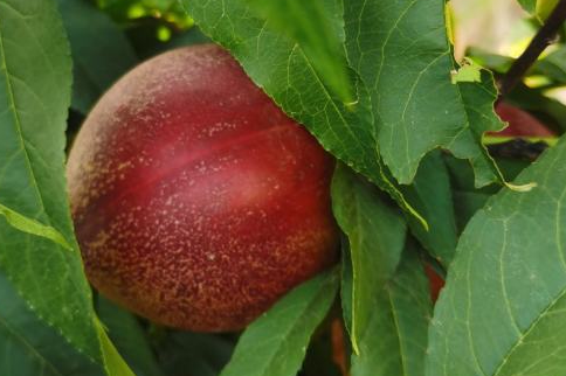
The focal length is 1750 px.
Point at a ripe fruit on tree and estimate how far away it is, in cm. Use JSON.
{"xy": [197, 195], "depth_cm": 41.1}
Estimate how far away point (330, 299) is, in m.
0.406
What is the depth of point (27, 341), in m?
0.441
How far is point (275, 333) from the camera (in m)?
0.395
